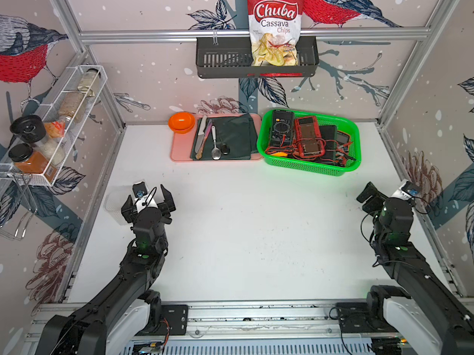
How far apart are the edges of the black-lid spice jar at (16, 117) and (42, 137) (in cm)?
7.9
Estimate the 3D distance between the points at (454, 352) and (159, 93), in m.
1.132
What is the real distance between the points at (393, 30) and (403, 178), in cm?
55.5
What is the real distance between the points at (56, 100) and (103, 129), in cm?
36.5
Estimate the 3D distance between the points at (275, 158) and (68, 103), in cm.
67.4
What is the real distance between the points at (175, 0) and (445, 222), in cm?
115.4
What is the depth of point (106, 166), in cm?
115.0
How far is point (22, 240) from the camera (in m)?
0.632
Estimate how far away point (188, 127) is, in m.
1.146
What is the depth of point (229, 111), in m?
1.253
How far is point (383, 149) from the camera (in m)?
1.147
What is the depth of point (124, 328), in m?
0.545
